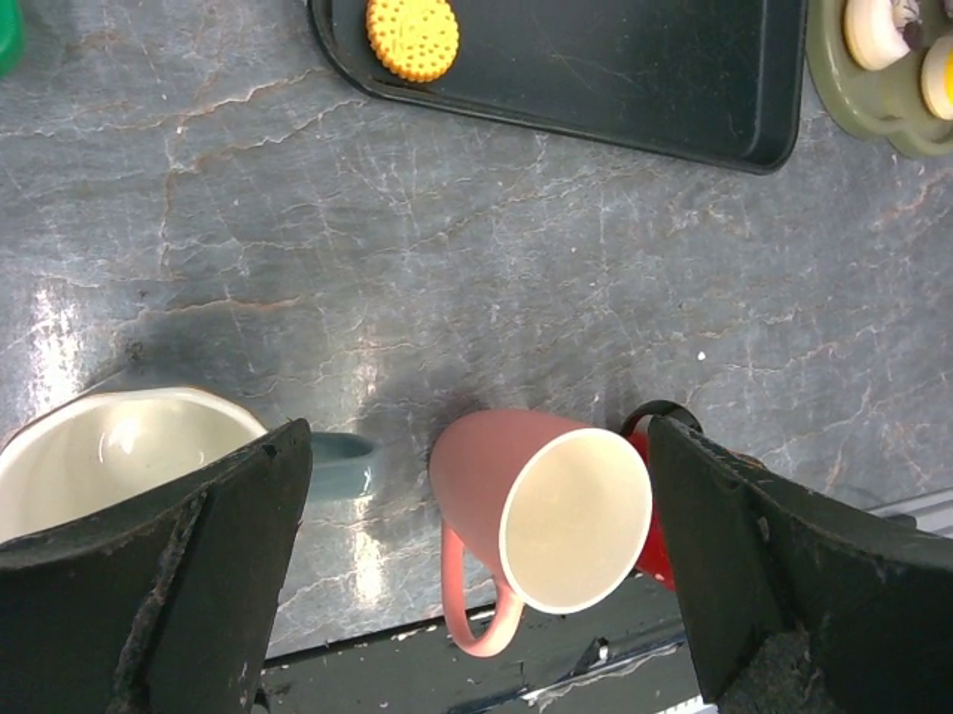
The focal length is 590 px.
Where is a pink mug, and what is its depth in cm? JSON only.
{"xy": [544, 494], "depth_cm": 30.2}
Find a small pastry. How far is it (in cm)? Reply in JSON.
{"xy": [414, 36], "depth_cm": 29.0}
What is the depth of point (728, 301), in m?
0.432
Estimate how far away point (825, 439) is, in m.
0.507
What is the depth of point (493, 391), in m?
0.344
